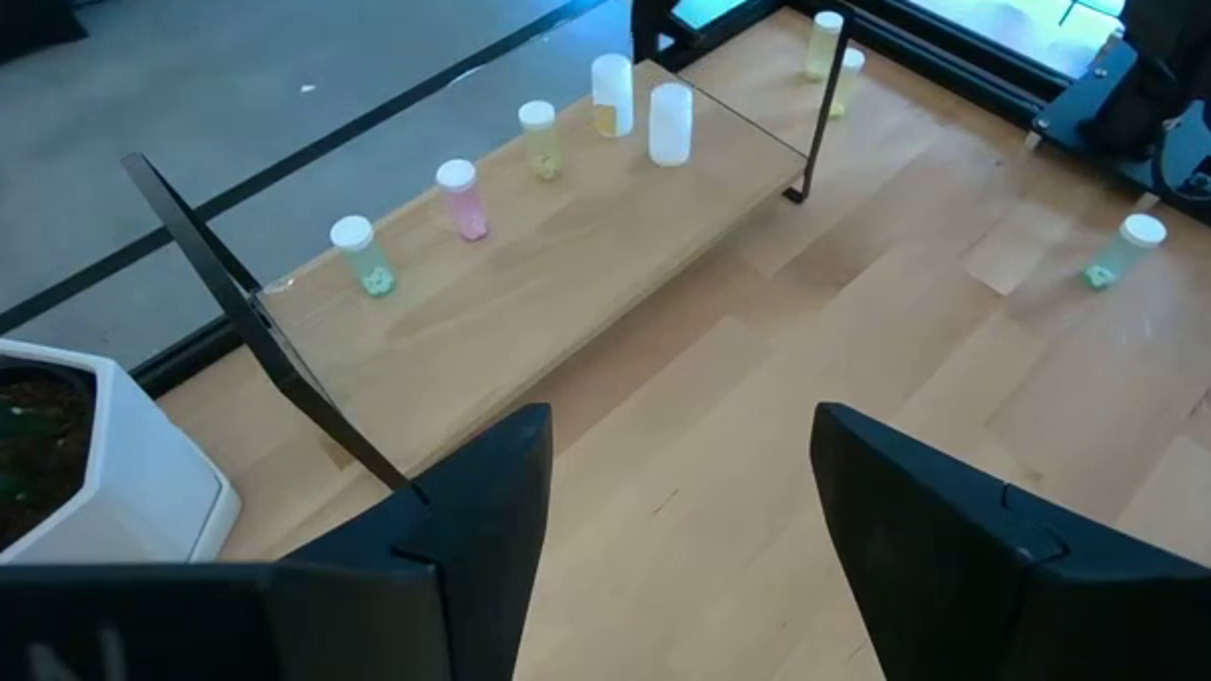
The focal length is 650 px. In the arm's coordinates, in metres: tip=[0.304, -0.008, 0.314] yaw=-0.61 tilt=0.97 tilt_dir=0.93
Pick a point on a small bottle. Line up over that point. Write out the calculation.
Small bottle: at (349, 231)
Going straight down, the gripper lands: below the picture
Gap right in the picture ≈ -0.183 m
Gap up in the picture ≈ 0.253 m
Picture right, in the arm's axes = (cos(yaw), sin(yaw)) = (cos(-0.61), sin(-0.61)) = (0.820, -0.573)
Picture up, in the arm's axes = (-sin(yaw), cos(yaw)) = (0.573, 0.820)
Move = gap right * picture right + gap up * picture up = -0.183 * (0.820, -0.573) + 0.253 * (0.573, 0.820) = (-0.005, 0.312) m
Goal = tip + move = (0.304, -0.008) + (-0.005, 0.312) = (0.299, 0.304) m
Length of the move = sqrt((-0.005)^2 + 0.312^2) = 0.312 m
Lined up before moving (within 0.02 m)? 0.312 >= 0.02, so no
